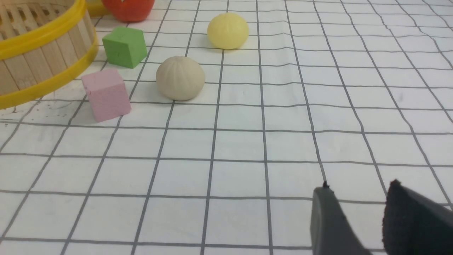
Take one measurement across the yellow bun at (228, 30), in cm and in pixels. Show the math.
Real span ≈ 5.4 cm
Endpoints: (207, 30), (248, 30)
Span in the image = 248 − 207 = 41 px
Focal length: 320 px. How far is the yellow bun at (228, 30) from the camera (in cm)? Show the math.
Depth = focal length × real span ÷ span in the image = 320 × 5.4 ÷ 41 = 42.1 cm
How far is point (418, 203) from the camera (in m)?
0.098
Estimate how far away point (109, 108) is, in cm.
31.9
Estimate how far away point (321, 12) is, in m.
0.520
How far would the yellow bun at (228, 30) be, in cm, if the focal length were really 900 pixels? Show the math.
Depth = focal length × real span ÷ span in the image = 900 × 5.4 ÷ 41 = 118.5 cm
